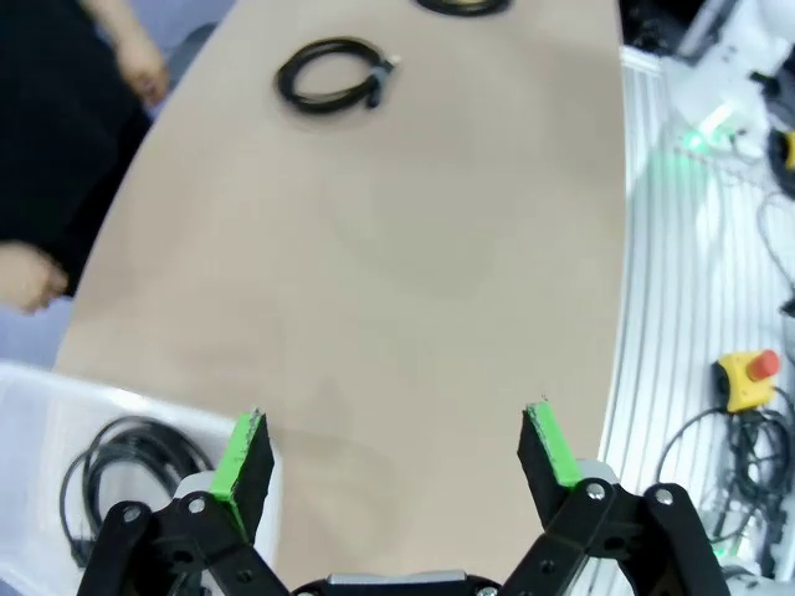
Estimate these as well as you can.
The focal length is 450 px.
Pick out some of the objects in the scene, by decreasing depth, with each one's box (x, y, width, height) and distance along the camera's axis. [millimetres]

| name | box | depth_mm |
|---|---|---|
| coiled black cable | [276, 37, 122, 77] | 492 |
| coiled black cable | [655, 387, 140, 171] | 472 |
| coiled black cable | [60, 416, 152, 153] | 335 |

